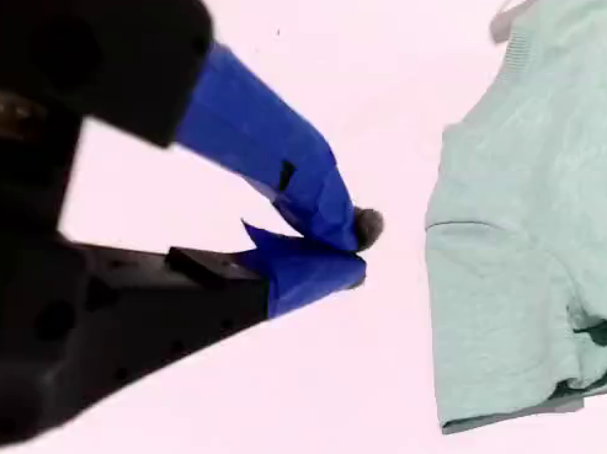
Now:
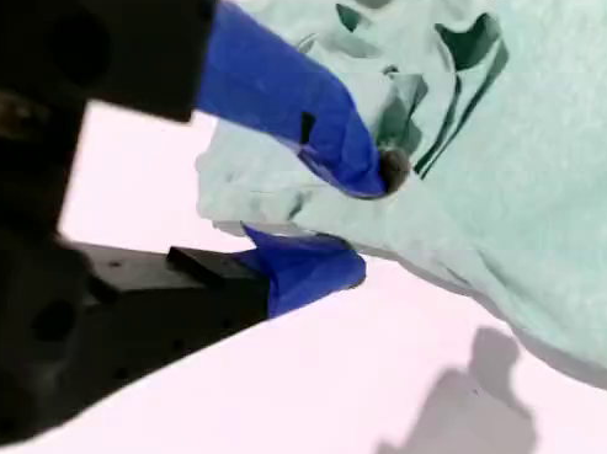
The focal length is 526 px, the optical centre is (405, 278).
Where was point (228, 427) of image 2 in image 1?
[333, 450]
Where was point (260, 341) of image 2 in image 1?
[410, 364]
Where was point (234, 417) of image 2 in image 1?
[345, 441]
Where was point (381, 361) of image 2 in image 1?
[568, 430]
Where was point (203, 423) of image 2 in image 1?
[303, 437]
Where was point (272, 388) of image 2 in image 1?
[407, 421]
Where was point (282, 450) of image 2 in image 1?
out of view
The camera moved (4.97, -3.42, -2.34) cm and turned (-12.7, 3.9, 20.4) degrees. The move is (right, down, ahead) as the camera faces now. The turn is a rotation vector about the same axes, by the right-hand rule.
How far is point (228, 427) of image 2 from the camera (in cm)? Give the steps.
In image 1: (333, 450)
Lens distortion: too large to triangulate
Depth by eye: about 21.0 cm
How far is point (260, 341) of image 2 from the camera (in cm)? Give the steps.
In image 1: (410, 364)
Lens distortion: too large to triangulate
Depth by eye: about 20.5 cm
